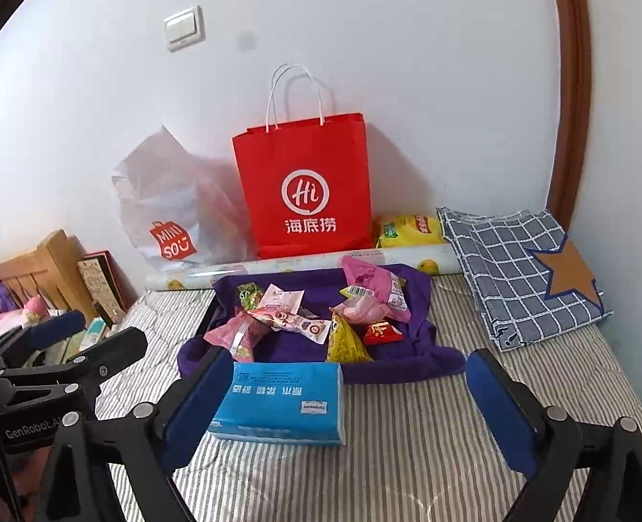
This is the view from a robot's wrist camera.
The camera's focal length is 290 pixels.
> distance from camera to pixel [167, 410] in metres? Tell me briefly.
Roughly 0.071m.
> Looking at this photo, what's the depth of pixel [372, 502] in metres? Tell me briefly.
About 0.213m from the camera.
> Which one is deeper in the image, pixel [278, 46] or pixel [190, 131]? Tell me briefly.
Pixel [190, 131] lies farther out.
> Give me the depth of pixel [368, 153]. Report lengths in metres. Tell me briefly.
It's about 0.553m away.
